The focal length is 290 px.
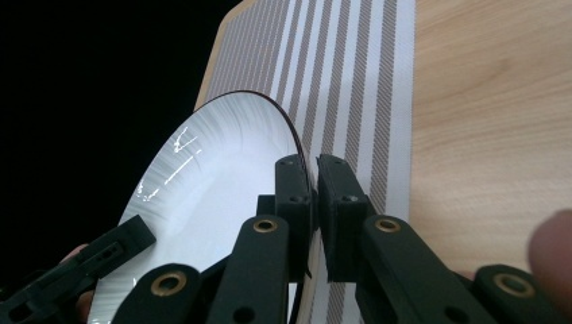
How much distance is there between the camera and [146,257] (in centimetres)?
20.6

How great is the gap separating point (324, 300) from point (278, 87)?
20.5cm

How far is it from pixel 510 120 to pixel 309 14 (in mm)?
229

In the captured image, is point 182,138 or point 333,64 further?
point 333,64

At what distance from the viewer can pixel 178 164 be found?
0.694 ft

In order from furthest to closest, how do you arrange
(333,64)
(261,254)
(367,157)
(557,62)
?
(333,64) > (367,157) > (557,62) > (261,254)

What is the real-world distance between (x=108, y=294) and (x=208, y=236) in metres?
0.078

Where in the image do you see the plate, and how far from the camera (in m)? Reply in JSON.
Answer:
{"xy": [203, 182], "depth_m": 0.203}

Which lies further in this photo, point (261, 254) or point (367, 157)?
point (367, 157)

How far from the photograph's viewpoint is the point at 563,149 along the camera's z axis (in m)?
0.131

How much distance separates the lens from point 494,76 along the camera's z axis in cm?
16.2

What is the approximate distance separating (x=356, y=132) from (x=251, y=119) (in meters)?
0.083

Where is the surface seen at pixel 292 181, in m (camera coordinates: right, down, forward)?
(0.002, 0.006, 0.086)

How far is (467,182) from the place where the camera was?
0.503 ft

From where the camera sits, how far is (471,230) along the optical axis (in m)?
0.145

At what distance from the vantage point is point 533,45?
154 mm

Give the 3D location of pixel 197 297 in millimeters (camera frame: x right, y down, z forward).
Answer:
(-16, 25, 53)

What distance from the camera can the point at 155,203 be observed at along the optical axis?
0.712ft
